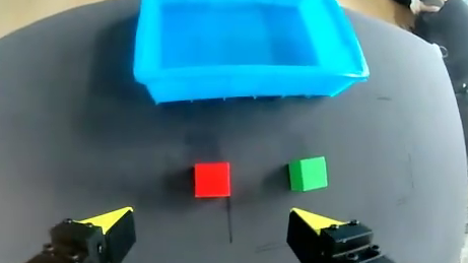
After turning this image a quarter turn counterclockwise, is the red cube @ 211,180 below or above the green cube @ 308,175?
Below

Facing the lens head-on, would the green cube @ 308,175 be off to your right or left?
Left

